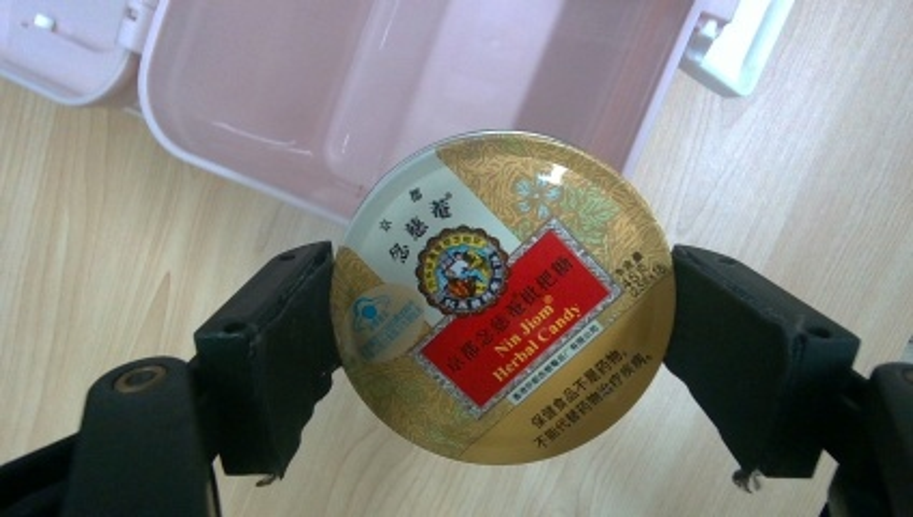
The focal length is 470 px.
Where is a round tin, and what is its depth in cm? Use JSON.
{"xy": [502, 300], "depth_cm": 8.7}
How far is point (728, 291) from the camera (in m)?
0.077
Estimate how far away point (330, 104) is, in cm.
26.4
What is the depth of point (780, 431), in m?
0.069
